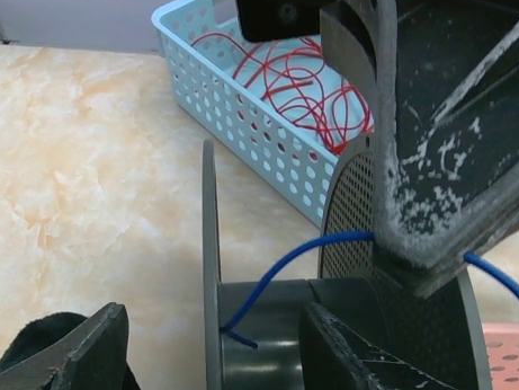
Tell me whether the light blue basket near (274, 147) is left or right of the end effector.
Right.
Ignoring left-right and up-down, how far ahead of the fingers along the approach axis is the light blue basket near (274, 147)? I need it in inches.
8.1in.
